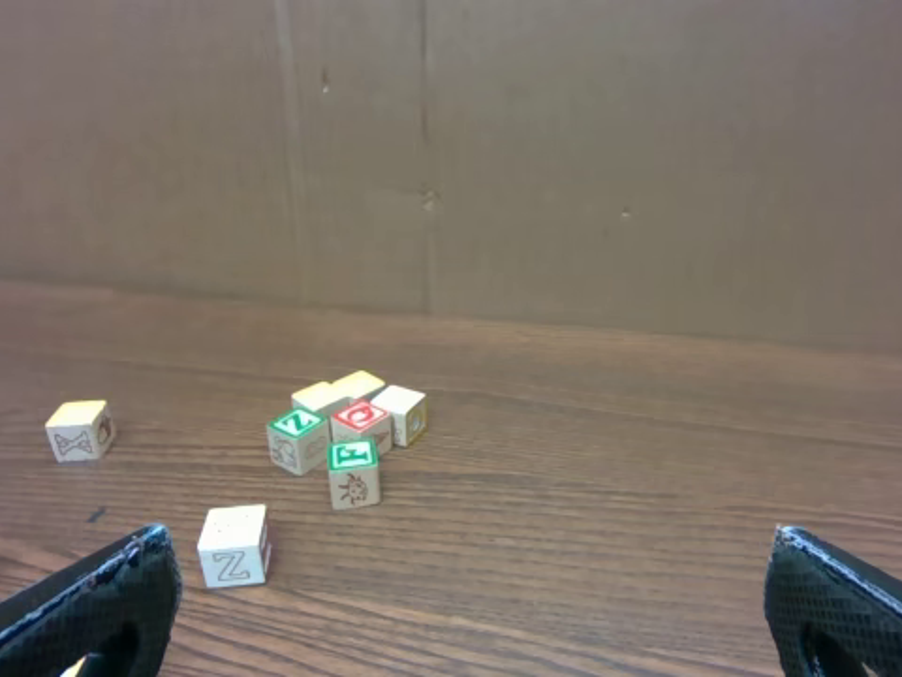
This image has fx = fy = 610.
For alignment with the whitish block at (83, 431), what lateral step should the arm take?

Left: 26.7 centimeters

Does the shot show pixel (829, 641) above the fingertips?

No

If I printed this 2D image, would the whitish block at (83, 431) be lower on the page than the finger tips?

No

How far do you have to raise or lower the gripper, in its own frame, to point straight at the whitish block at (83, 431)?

Down: 16.2 centimeters

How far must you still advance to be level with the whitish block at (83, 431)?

Approximately 27.8 centimeters

